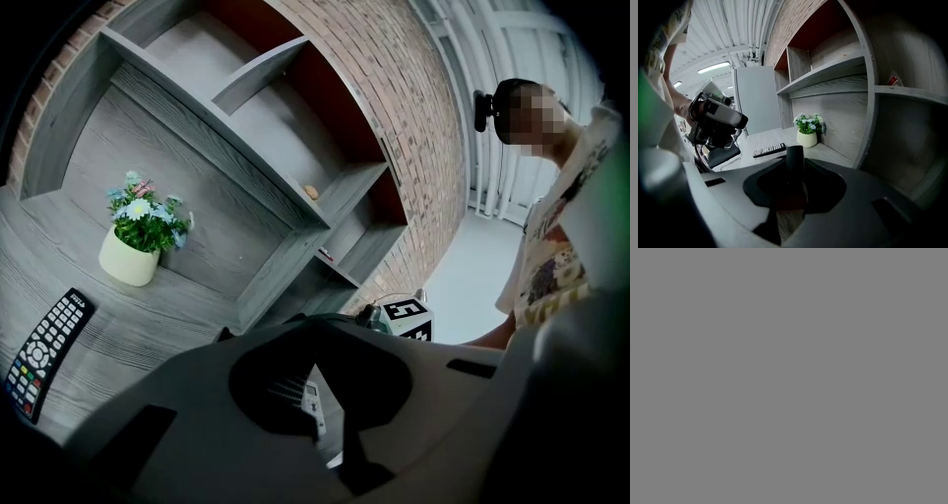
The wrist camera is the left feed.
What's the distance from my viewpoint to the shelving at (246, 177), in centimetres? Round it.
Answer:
28 centimetres
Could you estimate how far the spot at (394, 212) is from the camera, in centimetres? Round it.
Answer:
46 centimetres
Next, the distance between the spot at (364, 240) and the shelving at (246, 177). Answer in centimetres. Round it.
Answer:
44 centimetres
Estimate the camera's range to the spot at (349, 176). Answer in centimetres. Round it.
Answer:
36 centimetres
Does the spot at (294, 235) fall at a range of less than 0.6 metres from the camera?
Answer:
yes
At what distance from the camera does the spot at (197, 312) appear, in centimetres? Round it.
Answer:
27 centimetres
